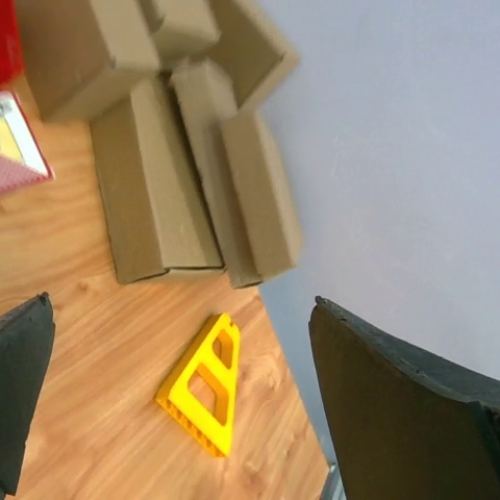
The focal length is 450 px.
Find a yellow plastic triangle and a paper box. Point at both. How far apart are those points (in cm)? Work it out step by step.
Yellow plastic triangle: pixel (204, 361), depth ≈ 41.6 cm
Paper box: pixel (201, 82), depth ≈ 38.5 cm
Gap across the image ≈ 24.6 cm
Depth gap = 41.6 - 38.5 = 3.1 cm
Total distance = √(gap across the image² + depth gap²) = √(24.6² + 3.1²) = 24.8 cm
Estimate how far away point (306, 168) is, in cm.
55.5
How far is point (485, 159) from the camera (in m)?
0.459
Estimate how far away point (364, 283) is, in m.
0.554
